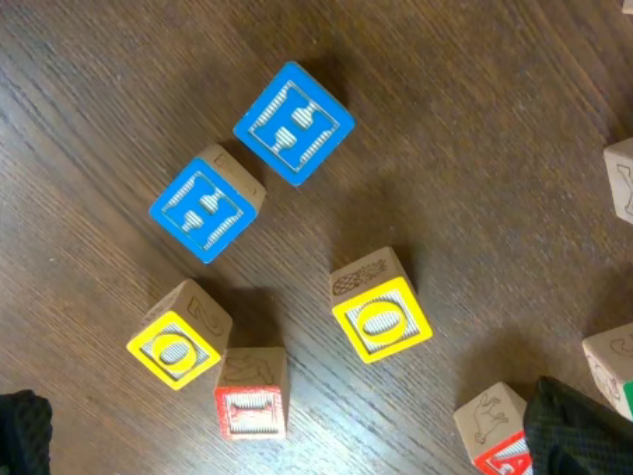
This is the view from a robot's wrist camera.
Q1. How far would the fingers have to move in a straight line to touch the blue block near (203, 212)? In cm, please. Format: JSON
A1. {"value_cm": 8.9}

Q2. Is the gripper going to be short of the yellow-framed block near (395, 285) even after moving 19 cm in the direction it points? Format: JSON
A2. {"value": false}

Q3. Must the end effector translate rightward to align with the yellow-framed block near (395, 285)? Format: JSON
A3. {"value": true}

